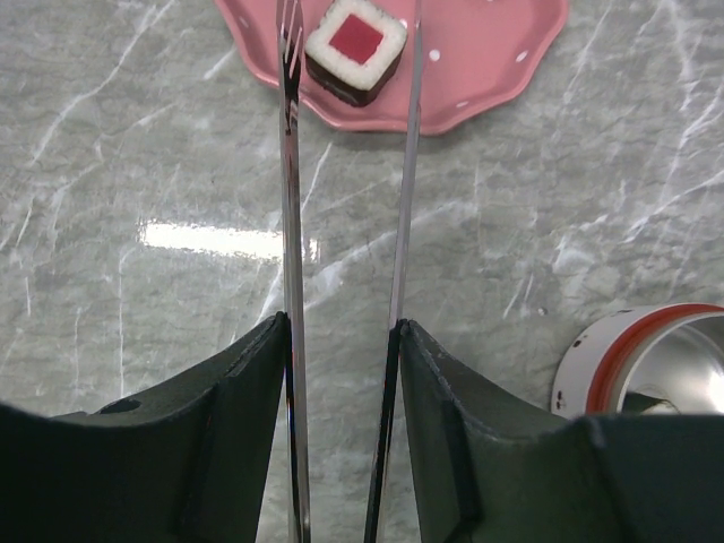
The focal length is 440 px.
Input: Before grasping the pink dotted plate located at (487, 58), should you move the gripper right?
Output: Yes.
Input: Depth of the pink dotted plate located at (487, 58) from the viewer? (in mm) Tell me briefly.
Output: 248 millimetres.
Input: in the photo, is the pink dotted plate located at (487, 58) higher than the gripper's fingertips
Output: Yes.
